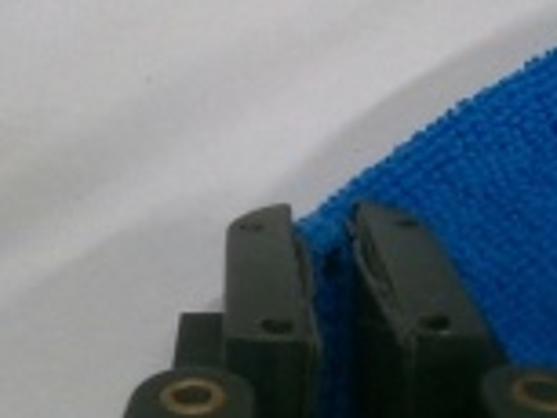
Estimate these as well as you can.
| the spot at (398, 154) z distance from camera | 0.102 m |
| the spot at (424, 183) z distance from camera | 0.100 m |
| the spot at (507, 118) z distance from camera | 0.103 m |
| the spot at (154, 209) z distance from camera | 0.118 m |
| the spot at (92, 299) z distance from camera | 0.110 m |
